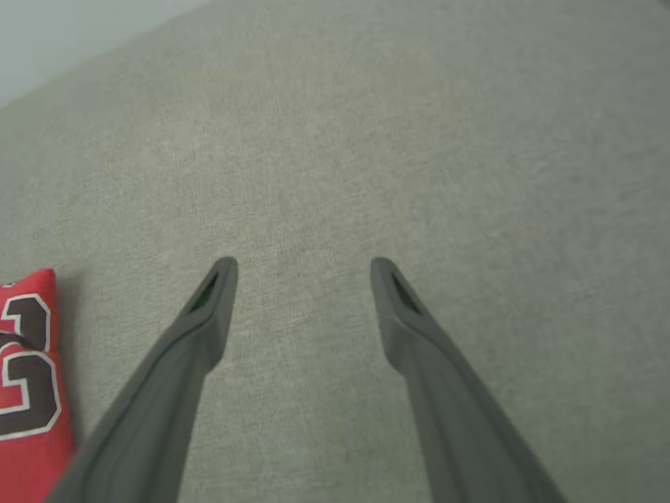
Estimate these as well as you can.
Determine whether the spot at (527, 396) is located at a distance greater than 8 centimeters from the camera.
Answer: yes
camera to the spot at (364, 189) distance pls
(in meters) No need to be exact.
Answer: approx. 0.20 meters
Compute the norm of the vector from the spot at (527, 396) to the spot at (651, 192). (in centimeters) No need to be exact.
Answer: approx. 12 centimeters
